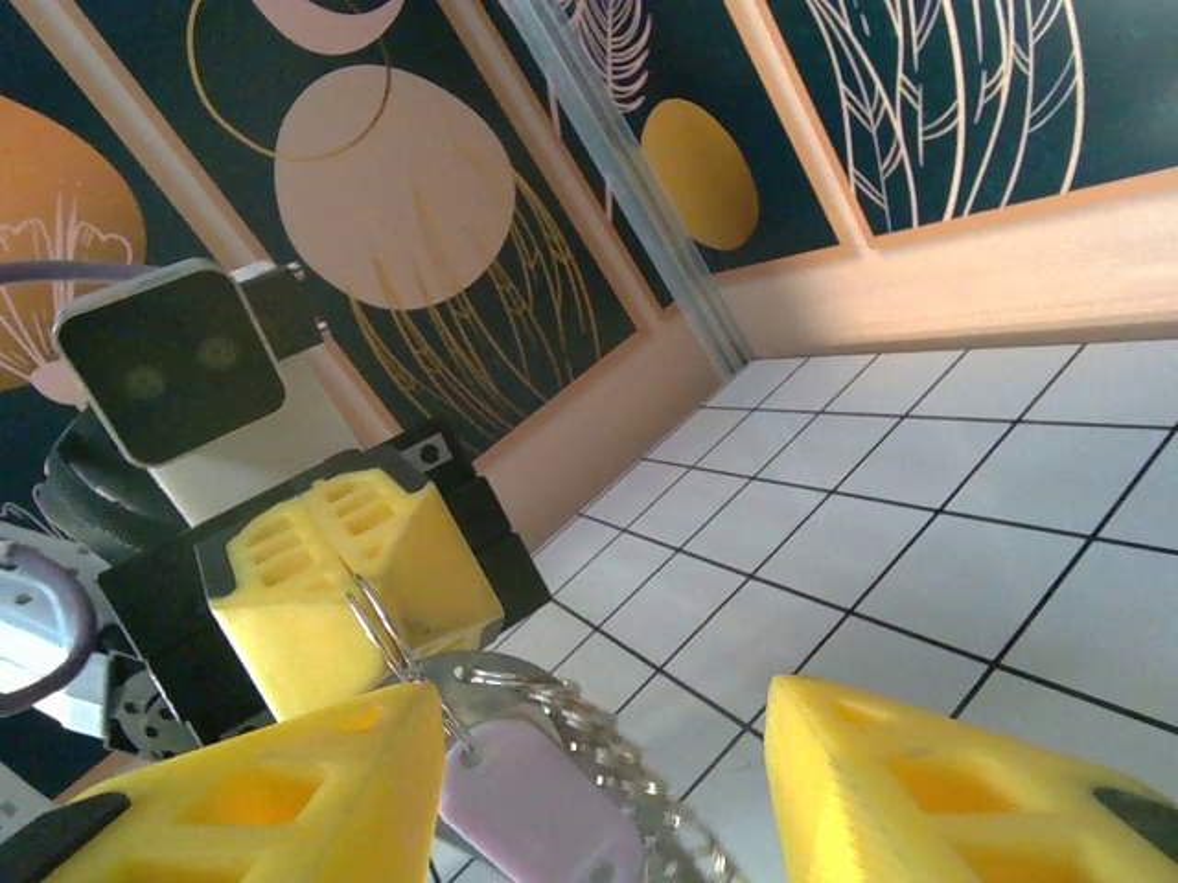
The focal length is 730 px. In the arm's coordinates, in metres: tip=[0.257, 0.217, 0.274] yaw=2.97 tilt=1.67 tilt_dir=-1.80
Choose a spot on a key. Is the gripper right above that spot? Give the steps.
Key: pixel (534, 819)
Where the gripper would land: below the picture
Error right in the picture ~ -0.031 m
Error up in the picture ~ 0.023 m
Picture right, in the arm's axes = (cos(yaw), sin(yaw)) = (cos(2.97), sin(2.97)) = (-0.985, 0.171)
Picture up, in the arm's axes = (-sin(yaw), cos(yaw)) = (-0.171, -0.985)
Move = error right * picture right + error up * picture up = -0.031 * (-0.985, 0.171) + 0.023 * (-0.171, -0.985) = (0.027, -0.028) m
New position = tip + move = (0.257, 0.217) + (0.027, -0.028) = (0.284, 0.189) m
Length of the move = sqrt(0.027**2 + (-0.028)**2) = 0.039 m
Lined up (within 0.02 m)? 0.039 >= 0.02, so no
